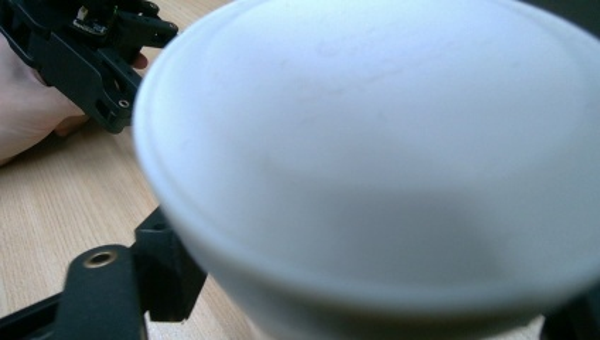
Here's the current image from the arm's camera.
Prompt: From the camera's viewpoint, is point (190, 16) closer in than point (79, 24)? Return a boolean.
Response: False

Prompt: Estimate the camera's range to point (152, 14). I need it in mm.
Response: 204 millimeters

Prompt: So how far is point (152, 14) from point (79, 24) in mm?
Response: 51 millimeters

